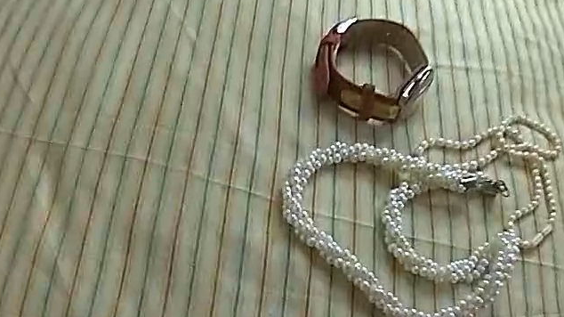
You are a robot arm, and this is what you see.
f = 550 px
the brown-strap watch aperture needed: 2.1 inches
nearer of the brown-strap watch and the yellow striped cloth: the yellow striped cloth
